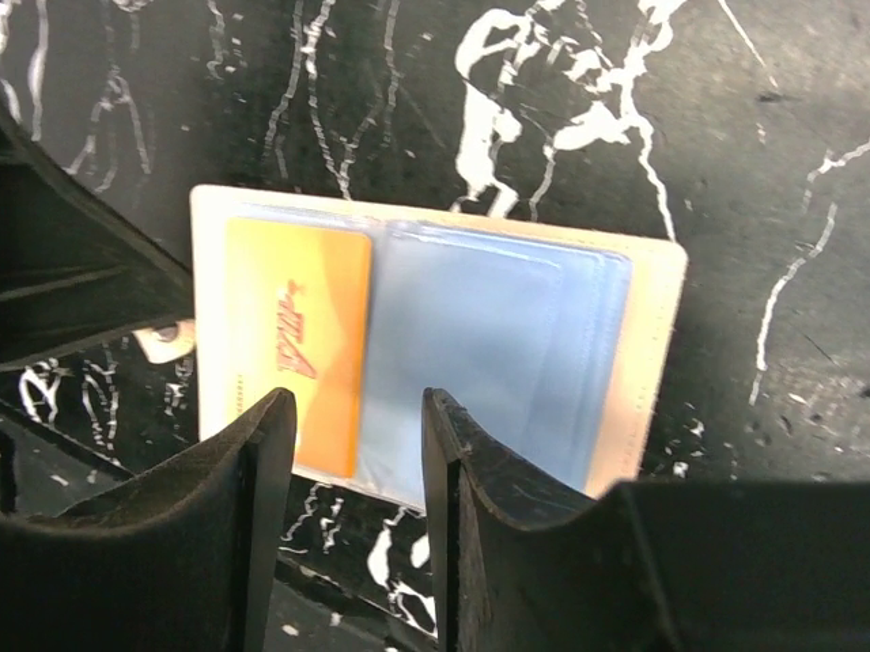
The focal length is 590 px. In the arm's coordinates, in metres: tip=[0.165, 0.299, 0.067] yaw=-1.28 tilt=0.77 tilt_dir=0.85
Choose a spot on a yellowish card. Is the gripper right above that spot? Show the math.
Yellowish card: pixel (298, 265)
Spot straight below the gripper: (422, 358)
Error right in the picture ≈ -0.043 m
Error up in the picture ≈ 0.028 m
Picture right, in the arm's axes = (cos(yaw), sin(yaw)) = (cos(-1.28), sin(-1.28)) = (0.287, -0.958)
Picture up, in the arm's axes = (-sin(yaw), cos(yaw)) = (0.958, 0.287)
Move = error right × picture right + error up × picture up = -0.043 × (0.287, -0.958) + 0.028 × (0.958, 0.287) = (0.014, 0.049) m
New position = tip + move = (0.165, 0.299) + (0.014, 0.049) = (0.179, 0.348) m
Distance to move = √(0.014² + 0.049²) = 0.051 m
Lined up (within 0.02 m)? 0.051 ≥ 0.02, so no
